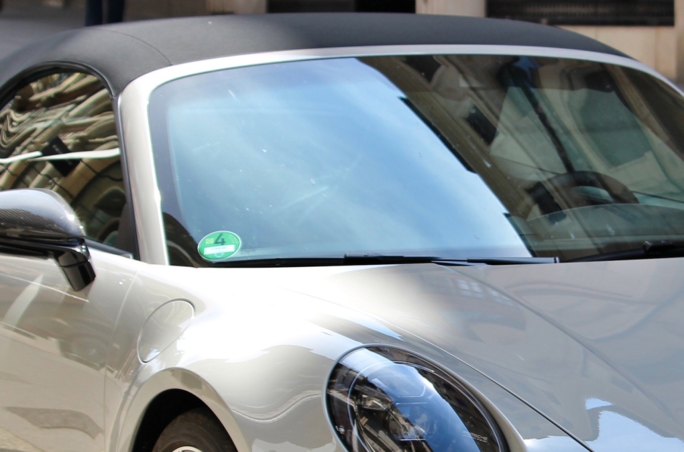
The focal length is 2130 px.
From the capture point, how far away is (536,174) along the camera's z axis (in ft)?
15.5

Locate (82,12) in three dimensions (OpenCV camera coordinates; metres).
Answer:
(-2.90, -2.40, 24.59)

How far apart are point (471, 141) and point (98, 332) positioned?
0.97 meters

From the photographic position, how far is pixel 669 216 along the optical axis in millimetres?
4756

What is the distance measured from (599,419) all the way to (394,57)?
150cm

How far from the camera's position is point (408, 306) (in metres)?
4.08

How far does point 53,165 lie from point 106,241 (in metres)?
0.47

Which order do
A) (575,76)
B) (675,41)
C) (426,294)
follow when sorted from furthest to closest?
(675,41), (575,76), (426,294)

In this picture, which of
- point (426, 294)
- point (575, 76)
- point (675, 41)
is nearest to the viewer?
point (426, 294)

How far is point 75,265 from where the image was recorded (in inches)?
177

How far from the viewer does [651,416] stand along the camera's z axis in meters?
3.76

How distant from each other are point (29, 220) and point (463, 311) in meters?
0.97

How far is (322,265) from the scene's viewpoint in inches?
171

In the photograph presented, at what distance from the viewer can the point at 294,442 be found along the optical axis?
3735 mm

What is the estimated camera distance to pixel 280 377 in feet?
12.6

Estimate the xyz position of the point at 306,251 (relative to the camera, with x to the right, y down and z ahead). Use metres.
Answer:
(-0.07, 0.05, 4.40)

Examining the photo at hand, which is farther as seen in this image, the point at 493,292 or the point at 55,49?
the point at 55,49

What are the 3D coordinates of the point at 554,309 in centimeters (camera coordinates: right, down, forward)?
(41, 16, 413)

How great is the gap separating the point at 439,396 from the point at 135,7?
22818mm

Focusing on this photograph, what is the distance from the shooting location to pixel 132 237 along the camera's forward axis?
14.8ft

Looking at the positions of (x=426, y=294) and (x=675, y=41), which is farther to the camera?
(x=675, y=41)

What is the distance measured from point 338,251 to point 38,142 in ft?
3.40
